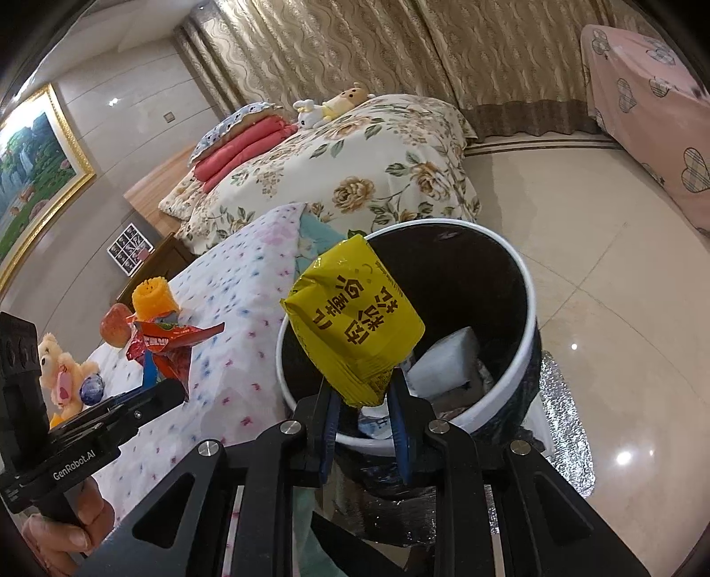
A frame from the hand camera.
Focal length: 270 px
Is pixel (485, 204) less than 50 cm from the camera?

No.

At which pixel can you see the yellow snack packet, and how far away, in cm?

(355, 315), 9.2 cm

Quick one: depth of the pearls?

Not found.

